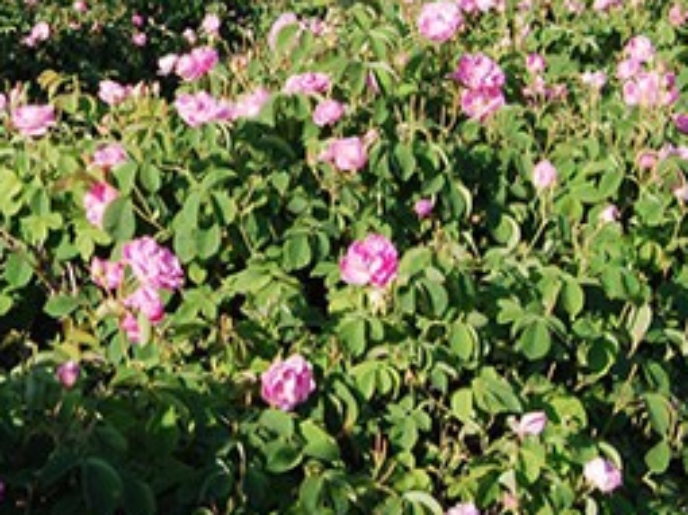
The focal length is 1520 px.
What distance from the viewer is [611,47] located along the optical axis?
433cm

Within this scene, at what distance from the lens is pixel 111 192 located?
2.42 metres

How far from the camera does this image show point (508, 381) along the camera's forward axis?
7.66 ft

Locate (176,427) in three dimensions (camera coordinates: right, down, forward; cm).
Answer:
(-21, 22, 194)

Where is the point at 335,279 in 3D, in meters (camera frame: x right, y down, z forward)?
(-0.01, 0.03, 2.39)

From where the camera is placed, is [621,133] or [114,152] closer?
[114,152]

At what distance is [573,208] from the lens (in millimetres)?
2757

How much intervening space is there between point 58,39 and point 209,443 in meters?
4.91

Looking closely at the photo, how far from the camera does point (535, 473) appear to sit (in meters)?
2.14

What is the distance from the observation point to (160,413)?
195cm

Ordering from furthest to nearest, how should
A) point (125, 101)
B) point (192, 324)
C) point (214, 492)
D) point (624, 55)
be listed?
1. point (624, 55)
2. point (125, 101)
3. point (192, 324)
4. point (214, 492)

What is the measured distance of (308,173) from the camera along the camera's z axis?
2.62 metres

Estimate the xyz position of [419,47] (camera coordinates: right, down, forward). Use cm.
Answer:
(15, -43, 310)

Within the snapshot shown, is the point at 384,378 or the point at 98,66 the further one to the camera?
the point at 98,66

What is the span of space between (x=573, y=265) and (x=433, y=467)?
544 mm

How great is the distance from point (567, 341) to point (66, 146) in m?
0.92

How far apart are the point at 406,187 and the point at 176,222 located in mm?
521

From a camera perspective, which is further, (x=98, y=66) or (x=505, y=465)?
(x=98, y=66)

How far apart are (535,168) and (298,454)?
94 cm

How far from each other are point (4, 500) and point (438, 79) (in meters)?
1.72

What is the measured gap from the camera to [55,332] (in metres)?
2.63

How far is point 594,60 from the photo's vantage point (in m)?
4.09

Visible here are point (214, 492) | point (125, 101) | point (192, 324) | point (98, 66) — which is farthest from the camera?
point (98, 66)
